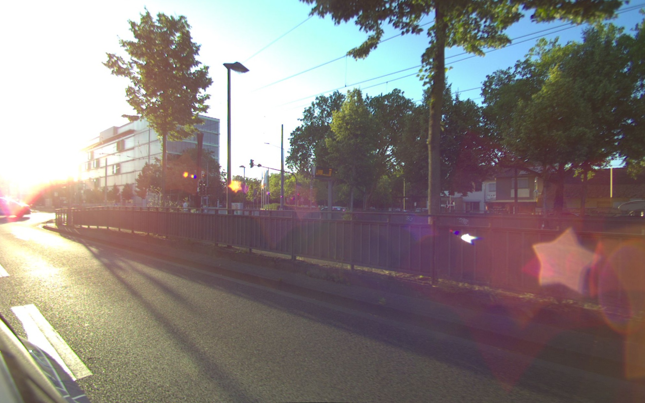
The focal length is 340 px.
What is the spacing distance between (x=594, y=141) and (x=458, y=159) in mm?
14772

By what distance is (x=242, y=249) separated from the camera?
8.09 meters

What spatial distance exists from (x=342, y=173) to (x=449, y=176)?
31.6ft

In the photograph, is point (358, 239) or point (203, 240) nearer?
point (358, 239)

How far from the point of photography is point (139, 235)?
37.9 feet

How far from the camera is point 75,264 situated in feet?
27.1

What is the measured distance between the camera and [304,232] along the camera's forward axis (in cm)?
630

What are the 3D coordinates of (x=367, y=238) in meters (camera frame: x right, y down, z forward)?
(0.80, 0.60, 5.46)

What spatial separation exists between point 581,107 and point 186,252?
579 inches

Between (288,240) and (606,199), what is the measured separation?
45804mm

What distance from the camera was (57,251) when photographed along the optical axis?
10801 millimetres

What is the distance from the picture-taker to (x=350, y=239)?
5623mm

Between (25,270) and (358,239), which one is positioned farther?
(25,270)

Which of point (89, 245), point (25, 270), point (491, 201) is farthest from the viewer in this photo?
point (491, 201)

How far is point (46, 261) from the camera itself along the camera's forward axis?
28.7ft

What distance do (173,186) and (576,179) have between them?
6942 cm

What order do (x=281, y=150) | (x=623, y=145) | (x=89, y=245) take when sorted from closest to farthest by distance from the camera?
(x=89, y=245) < (x=623, y=145) < (x=281, y=150)

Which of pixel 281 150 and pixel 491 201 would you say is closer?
pixel 281 150

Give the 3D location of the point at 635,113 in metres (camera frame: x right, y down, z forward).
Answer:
(18.97, -5.07, 19.99)

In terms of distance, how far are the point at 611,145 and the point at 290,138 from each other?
35.3m

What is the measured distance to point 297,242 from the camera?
21.1ft

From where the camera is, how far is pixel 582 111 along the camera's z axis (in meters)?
12.7

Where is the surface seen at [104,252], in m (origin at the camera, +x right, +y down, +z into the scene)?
(-6.50, 1.55, 10.22)
